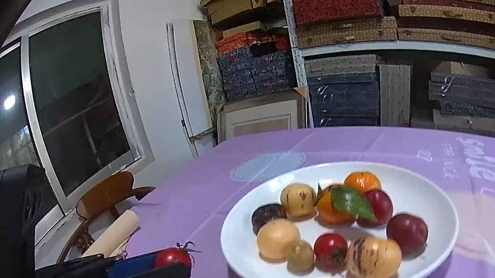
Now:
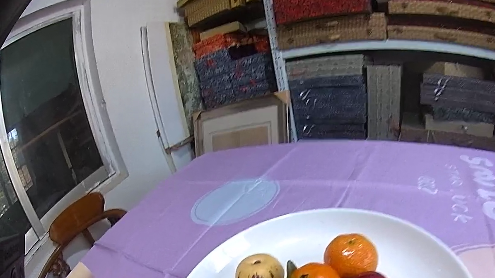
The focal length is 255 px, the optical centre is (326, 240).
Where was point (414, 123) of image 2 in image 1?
[423, 118]
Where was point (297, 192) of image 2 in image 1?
[320, 159]
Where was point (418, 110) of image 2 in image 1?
[427, 106]
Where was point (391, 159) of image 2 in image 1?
[397, 139]
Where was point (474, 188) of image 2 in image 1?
[463, 158]
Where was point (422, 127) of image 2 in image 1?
[430, 122]
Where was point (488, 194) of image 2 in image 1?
[475, 162]
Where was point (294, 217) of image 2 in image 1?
[321, 166]
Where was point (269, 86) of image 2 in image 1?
[289, 82]
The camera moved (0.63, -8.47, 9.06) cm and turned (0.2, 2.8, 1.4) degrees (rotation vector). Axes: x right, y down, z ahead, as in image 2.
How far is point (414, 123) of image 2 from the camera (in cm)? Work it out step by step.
Same point in image 1: (423, 118)
Lens distortion: too large to triangulate
Depth ≈ 116.0 cm
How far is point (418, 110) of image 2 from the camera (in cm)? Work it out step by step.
Same point in image 1: (427, 106)
Lens distortion: too large to triangulate
Depth ≈ 113.8 cm
